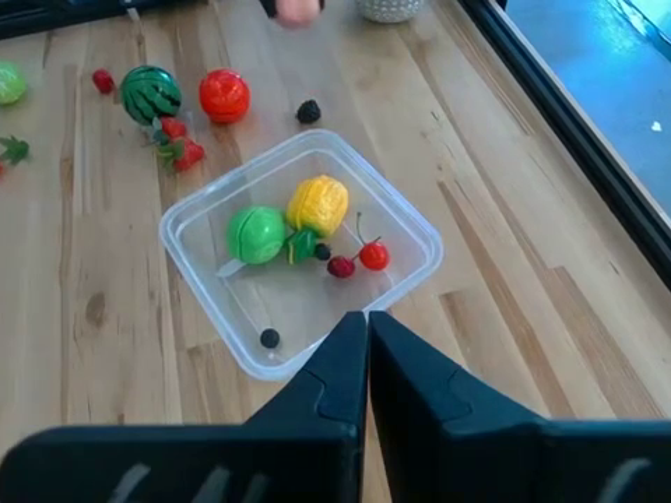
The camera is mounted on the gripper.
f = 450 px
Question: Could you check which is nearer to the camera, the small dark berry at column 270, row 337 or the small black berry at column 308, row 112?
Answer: small dark berry

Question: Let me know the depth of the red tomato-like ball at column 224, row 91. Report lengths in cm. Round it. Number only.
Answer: 47

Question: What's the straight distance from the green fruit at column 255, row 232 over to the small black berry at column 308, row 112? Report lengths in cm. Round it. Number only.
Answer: 18

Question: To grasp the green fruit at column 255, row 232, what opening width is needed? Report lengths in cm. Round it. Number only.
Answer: 5

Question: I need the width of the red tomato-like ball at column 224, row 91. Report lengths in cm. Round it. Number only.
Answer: 5

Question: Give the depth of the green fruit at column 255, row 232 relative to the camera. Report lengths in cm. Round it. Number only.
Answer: 38

